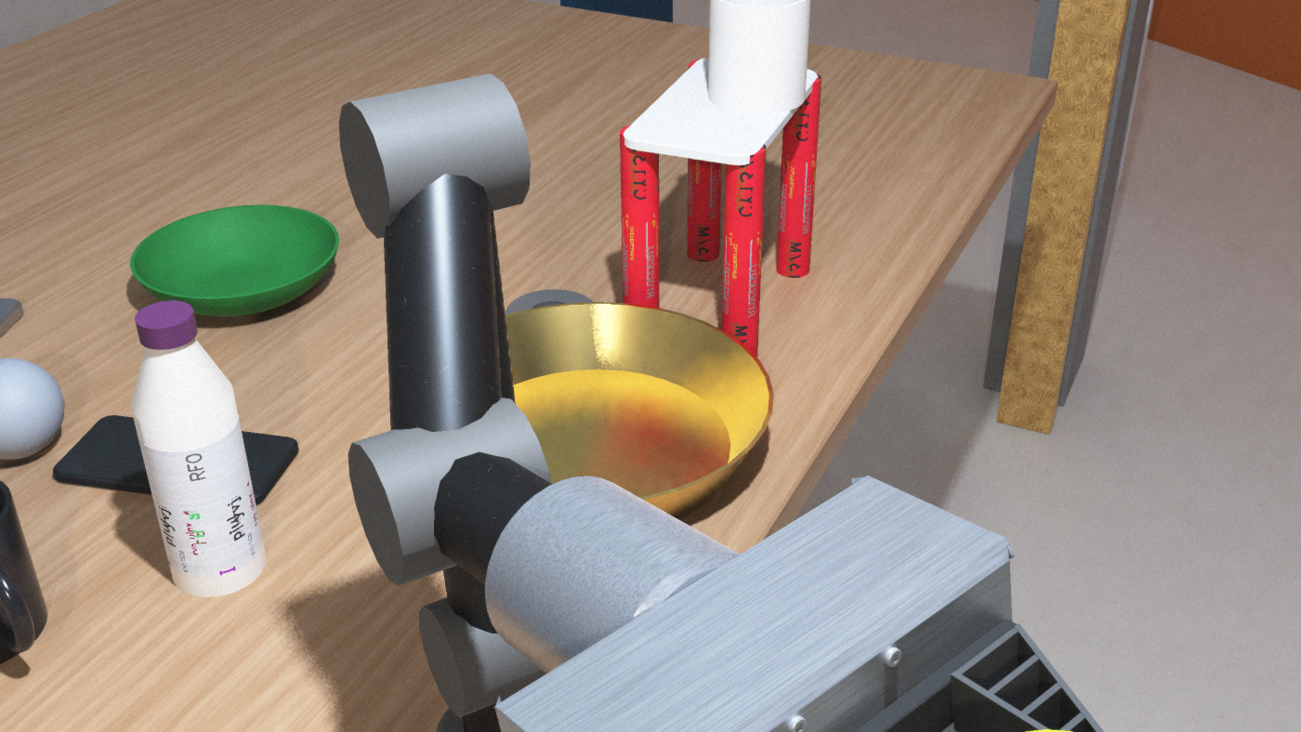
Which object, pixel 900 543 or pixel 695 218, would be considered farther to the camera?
pixel 695 218

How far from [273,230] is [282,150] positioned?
0.222 metres

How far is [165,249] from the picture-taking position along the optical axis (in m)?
1.135

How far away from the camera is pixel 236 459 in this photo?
788mm

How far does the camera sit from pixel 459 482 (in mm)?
476

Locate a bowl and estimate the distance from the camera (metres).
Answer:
[236, 258], 1.162 metres

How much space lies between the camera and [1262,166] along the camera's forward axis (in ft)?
10.674

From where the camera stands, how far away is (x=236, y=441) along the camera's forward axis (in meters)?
0.786

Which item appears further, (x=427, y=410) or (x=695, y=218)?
(x=695, y=218)

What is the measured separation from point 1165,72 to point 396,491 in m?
3.704

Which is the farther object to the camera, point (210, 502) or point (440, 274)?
point (210, 502)

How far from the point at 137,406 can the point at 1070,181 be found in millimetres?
1656

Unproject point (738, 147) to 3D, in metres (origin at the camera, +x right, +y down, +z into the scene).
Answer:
(0.060, -0.148, 0.952)

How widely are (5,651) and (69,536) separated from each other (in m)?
0.108

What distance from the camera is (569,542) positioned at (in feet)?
1.364

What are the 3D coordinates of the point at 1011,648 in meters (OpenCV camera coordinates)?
(0.098, 0.077, 0.379)

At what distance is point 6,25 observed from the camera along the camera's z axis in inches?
155.50

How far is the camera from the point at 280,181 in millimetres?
1305
